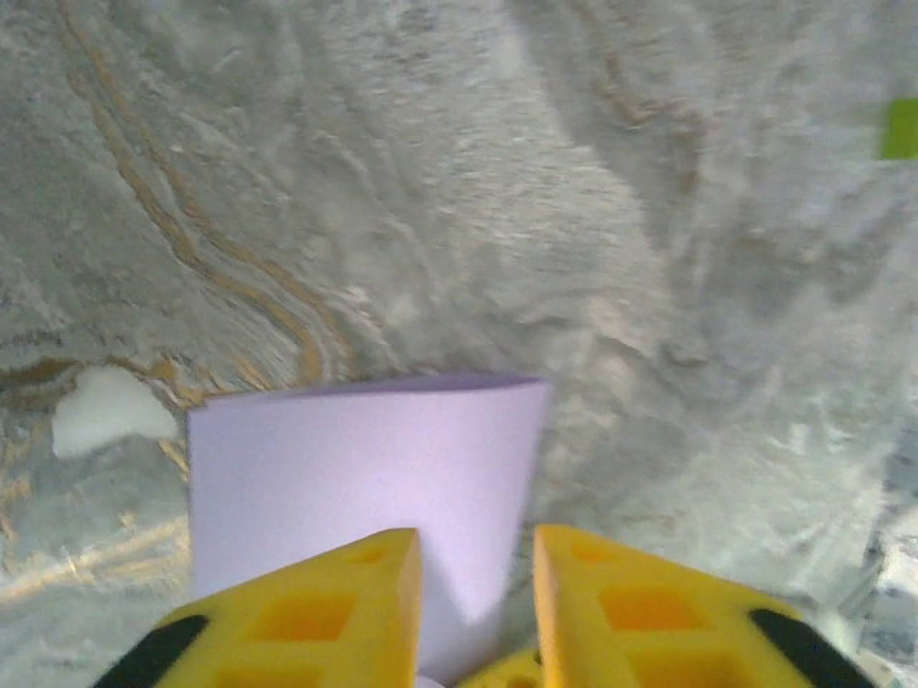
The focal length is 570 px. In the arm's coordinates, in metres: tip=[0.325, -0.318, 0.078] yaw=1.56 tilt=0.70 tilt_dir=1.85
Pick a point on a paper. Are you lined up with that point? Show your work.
Paper: at (359, 459)
Going straight down, the gripper lands at: (316, 434)
Error right in the picture ~ 0.012 m
Error up in the picture ~ -0.010 m
Picture right, in the arm's axes = (cos(yaw), sin(yaw)) = (cos(1.56), sin(1.56)) = (0.011, 1.000)
Picture up, in the arm's axes = (-sin(yaw), cos(yaw)) = (-1.000, 0.011)
Move = error right * picture right + error up * picture up = 0.012 * (0.011, 1.000) + (-0.010) * (-1.000, 0.011) = (0.010, 0.012) m
New position = tip + move = (0.325, -0.318) + (0.010, 0.012) = (0.335, -0.306) m
Distance to move = sqrt(0.010**2 + 0.012**2) = 0.016 m
Lined up (within 0.02 m)? 0.016 < 0.02, so yes
